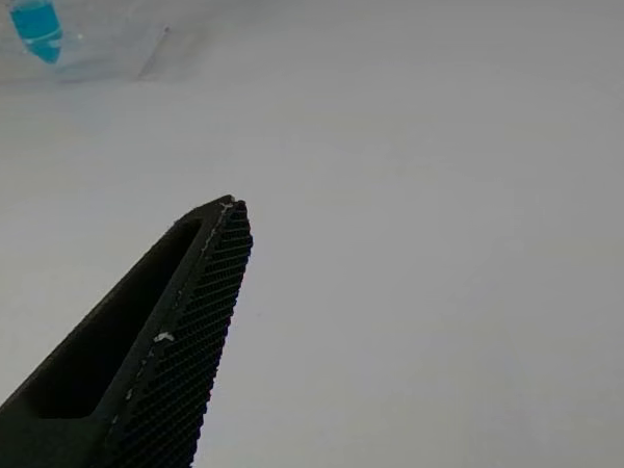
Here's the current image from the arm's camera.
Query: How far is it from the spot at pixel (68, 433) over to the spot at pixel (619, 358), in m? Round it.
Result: 0.25 m
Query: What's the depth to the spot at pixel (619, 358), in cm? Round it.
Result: 27 cm
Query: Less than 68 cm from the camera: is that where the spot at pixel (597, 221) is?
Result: yes
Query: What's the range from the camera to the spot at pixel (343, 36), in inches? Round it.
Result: 22 in
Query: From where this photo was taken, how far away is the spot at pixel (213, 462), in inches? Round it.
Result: 11 in
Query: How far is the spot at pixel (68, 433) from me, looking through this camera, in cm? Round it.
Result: 8 cm
